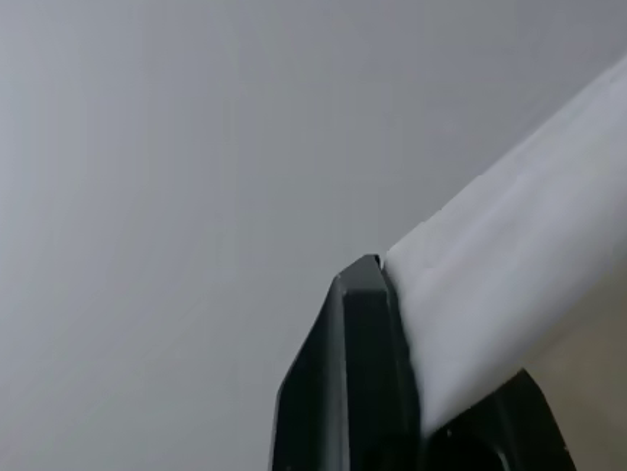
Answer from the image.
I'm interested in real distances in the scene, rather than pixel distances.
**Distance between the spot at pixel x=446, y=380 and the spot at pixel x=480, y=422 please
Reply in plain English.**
Just about 0.6 centimeters.

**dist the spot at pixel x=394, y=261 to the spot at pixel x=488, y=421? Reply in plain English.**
Around 2.9 centimeters, point to point.

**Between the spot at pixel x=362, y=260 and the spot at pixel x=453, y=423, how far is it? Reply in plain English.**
Just about 2.9 centimeters.

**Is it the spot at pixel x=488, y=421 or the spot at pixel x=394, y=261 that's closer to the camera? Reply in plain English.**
Looks like the spot at pixel x=488, y=421.

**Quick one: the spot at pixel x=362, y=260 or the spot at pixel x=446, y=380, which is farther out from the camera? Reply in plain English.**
The spot at pixel x=362, y=260 is further away.

